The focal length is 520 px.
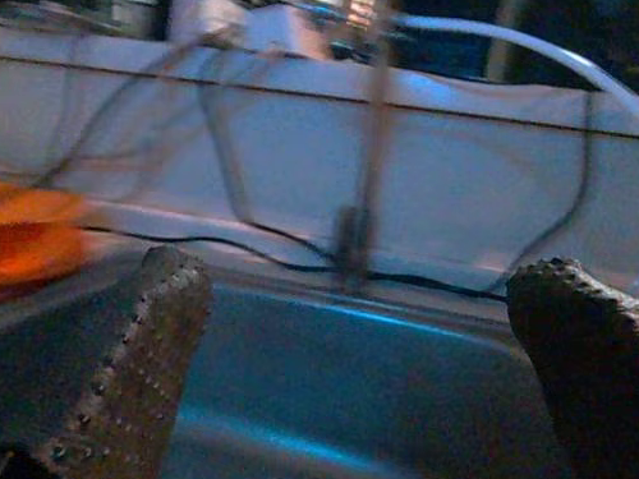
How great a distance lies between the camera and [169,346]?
0.264 ft

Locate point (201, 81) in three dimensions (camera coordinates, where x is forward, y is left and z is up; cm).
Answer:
(57.3, 13.3, 17.8)

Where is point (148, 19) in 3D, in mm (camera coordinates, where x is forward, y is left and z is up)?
(644, 216, 278)

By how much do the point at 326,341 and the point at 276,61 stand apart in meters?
0.296

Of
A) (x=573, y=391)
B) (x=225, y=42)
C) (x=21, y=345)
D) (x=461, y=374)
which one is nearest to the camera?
(x=573, y=391)

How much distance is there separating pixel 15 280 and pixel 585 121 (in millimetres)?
549

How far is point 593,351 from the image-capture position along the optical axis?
7.6 centimetres

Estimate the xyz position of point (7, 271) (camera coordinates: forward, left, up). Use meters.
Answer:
(0.475, 0.288, -0.029)

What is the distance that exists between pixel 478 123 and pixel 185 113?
1.065 feet

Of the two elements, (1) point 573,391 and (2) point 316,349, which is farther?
(2) point 316,349

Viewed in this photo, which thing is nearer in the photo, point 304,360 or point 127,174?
point 304,360

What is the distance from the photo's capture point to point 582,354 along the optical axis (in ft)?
0.259

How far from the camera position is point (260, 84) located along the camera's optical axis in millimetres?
555

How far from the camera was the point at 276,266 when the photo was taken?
587mm

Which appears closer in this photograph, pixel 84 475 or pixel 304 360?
pixel 84 475

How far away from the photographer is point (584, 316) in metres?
0.079

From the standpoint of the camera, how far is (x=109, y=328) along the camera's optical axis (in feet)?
0.224

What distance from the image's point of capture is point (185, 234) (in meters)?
0.623

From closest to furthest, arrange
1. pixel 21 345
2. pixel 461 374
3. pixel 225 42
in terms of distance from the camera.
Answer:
pixel 21 345 → pixel 461 374 → pixel 225 42

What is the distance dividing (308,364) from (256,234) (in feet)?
0.542

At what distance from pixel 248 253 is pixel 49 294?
0.713 feet

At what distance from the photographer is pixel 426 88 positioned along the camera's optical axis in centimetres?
51.1

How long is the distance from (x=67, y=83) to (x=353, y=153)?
0.362 metres
